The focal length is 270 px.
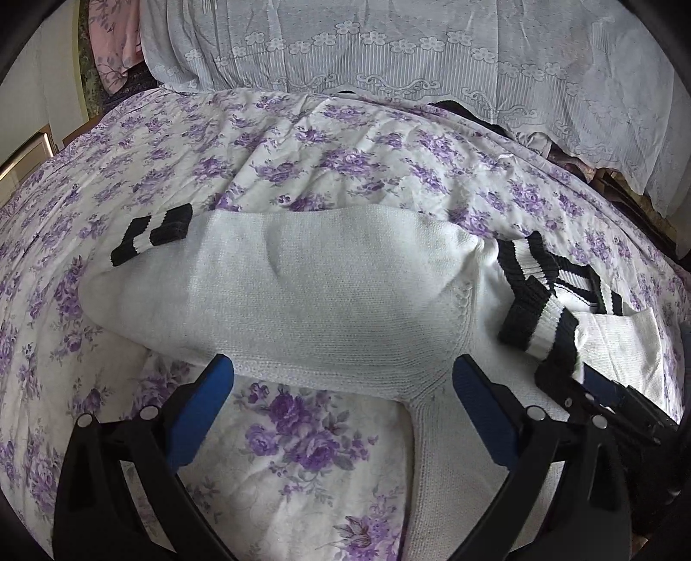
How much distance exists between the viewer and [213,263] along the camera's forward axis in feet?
0.54

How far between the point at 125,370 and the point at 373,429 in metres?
0.15

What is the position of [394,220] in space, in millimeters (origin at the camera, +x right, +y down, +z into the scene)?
(41, -50, 204)

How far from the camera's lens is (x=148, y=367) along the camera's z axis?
11.4 centimetres

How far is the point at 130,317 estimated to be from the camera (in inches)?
5.24

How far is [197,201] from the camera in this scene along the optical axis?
211 mm

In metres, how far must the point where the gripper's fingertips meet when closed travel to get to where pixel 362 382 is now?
0.02

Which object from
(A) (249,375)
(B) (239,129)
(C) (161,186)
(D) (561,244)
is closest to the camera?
(A) (249,375)

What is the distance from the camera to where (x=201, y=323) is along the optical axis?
0.452 feet

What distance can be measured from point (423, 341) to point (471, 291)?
6.3 cm

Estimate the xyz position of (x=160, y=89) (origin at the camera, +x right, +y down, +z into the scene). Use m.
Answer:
(-0.529, -0.565, 0.475)

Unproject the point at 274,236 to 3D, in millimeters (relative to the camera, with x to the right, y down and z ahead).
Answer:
(-50, -35, 190)

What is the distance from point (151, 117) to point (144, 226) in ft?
1.61

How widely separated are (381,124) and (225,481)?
0.42 meters

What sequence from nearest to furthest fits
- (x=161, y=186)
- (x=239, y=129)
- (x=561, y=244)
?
1. (x=161, y=186)
2. (x=561, y=244)
3. (x=239, y=129)

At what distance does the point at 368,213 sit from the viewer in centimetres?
20.6

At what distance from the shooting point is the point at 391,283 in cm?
17.0

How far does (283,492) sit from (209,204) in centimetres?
22.3

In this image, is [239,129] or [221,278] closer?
[221,278]

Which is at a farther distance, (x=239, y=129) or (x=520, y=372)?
(x=239, y=129)

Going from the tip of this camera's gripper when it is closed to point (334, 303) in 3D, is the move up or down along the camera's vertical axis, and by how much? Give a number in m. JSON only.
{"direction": "up", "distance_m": 0.023}

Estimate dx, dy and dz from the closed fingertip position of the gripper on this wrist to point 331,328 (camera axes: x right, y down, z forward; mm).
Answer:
(-6, -10, 17)

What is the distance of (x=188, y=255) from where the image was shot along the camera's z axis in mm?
165

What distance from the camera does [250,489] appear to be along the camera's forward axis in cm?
8.8

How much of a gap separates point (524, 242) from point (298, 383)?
249 millimetres

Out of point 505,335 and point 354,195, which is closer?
point 505,335

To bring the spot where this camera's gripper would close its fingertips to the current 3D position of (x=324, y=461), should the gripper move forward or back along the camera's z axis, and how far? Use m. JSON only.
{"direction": "back", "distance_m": 0.027}
